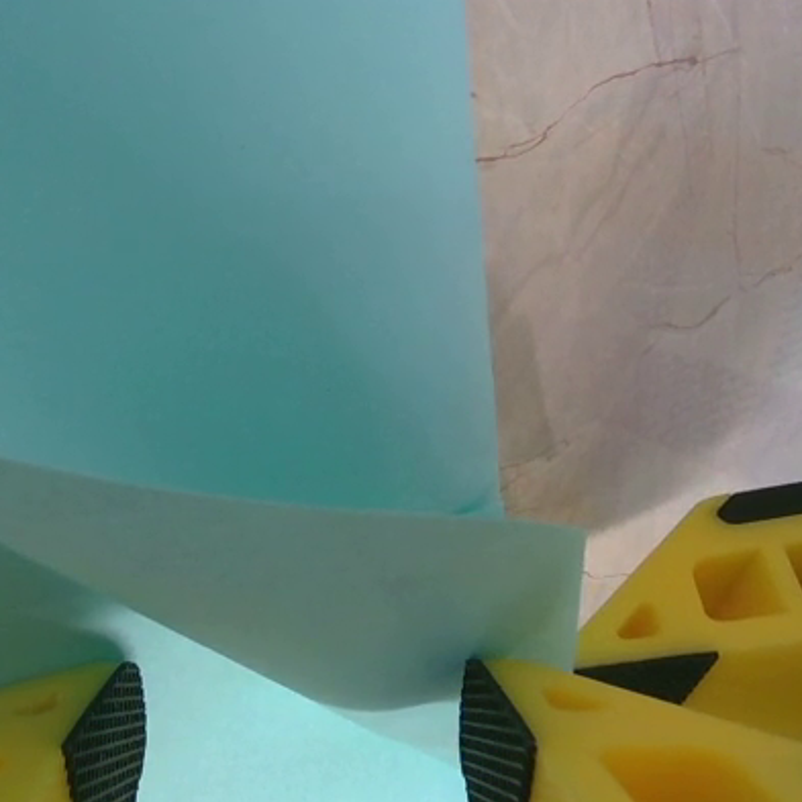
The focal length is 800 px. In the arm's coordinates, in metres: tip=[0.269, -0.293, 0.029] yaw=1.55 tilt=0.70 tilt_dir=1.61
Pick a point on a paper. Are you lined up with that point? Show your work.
Paper: pixel (68, 333)
Where the gripper would land if it went straight down: (248, 657)
Offset right in the image ~ -0.017 m
Offset up in the image ~ 0.046 m
Image right, in the arm's axes = (cos(yaw), sin(yaw)) = (cos(1.55), sin(1.55)) = (0.021, 1.000)
Image up, in the arm's axes = (-sin(yaw), cos(yaw)) = (-1.000, 0.021)
Move = offset right * image right + offset up * image up = -0.017 * (0.021, 1.000) + 0.046 * (-1.000, 0.021) = (-0.046, -0.016) m
Target = tip + move = (0.269, -0.293) + (-0.046, -0.016) = (0.223, -0.309) m
Length of the move = sqrt((-0.046)**2 + (-0.016)**2) = 0.049 m
Lined up (within 0.02 m)? 0.049 >= 0.02, so no
